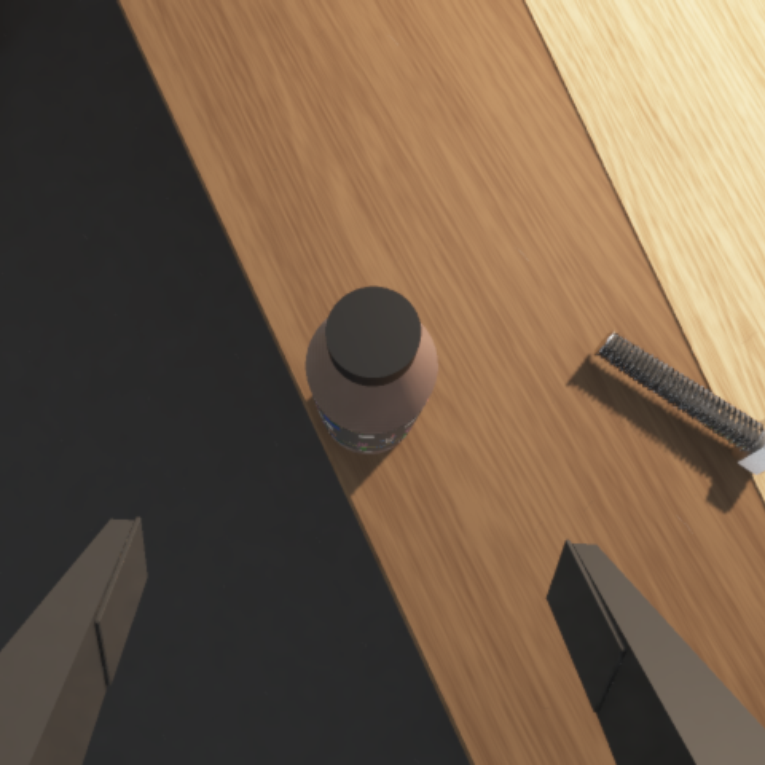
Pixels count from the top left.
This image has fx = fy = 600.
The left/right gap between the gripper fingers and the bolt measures 17.8 cm right.
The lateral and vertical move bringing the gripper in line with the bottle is 1.1 cm right and 0.2 cm up.
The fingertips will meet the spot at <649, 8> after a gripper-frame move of 18.7 cm right, 11.0 cm up and 33.8 cm forward.
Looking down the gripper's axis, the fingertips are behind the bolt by 16.6 cm.
